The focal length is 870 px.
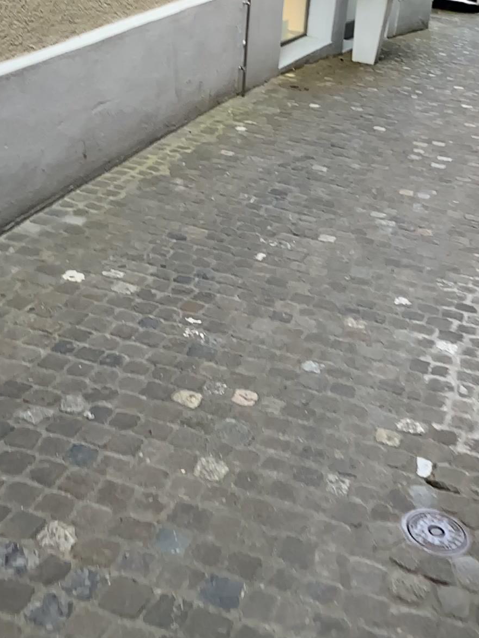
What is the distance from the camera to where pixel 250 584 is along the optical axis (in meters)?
2.09

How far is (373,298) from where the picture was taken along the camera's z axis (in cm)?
358

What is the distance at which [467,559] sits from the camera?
2.24 m

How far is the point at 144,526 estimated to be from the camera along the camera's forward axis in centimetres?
223

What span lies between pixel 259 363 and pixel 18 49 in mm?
1639

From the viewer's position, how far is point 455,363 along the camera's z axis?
315 centimetres

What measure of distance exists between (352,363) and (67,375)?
39.1 inches

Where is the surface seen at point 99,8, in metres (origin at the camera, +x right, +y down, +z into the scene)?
(-0.67, -1.48, 4.12)

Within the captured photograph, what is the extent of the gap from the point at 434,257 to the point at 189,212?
1201 millimetres

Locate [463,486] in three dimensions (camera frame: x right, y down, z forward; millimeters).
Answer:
(650, 485, 2514)

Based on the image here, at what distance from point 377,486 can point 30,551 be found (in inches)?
37.9

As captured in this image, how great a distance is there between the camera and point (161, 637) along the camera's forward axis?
1.92 m

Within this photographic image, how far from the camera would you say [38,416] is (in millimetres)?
2590

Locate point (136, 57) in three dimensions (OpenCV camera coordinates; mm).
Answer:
(-551, -1401, 4620)

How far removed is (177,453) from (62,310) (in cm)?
92

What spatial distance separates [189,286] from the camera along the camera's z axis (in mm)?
3495

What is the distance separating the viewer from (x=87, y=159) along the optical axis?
4314mm
